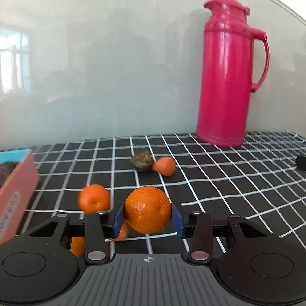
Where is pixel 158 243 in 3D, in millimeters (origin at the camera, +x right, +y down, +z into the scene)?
(6, 98, 172)

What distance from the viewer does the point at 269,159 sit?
1.173 ft

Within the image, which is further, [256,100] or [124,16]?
[256,100]

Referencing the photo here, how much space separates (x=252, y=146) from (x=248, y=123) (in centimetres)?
15.7

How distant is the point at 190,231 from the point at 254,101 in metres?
0.569

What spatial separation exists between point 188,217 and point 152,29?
446mm

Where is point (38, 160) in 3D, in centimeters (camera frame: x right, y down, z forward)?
(-24.9, 1.3, 32.3)

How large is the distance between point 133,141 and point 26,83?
338 millimetres

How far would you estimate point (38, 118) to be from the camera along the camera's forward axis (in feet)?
1.320

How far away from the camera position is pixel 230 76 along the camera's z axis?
1.138 feet

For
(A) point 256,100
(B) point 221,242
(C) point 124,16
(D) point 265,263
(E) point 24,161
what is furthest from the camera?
(A) point 256,100

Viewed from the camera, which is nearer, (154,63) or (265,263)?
(265,263)

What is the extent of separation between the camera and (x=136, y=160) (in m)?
0.295

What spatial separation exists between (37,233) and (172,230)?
0.504 feet

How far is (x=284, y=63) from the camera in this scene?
46.2 cm

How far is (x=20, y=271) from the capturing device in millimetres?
37

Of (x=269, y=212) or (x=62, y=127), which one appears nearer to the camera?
(x=269, y=212)

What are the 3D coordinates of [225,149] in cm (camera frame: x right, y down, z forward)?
(17.2, -1.0, 39.5)

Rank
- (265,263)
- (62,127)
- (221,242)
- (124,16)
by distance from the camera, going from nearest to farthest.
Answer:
(265,263) < (221,242) < (124,16) < (62,127)

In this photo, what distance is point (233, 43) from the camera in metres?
0.309

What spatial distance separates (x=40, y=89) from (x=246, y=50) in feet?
1.701

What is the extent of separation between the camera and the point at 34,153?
0.351 metres

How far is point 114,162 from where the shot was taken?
1.065 ft
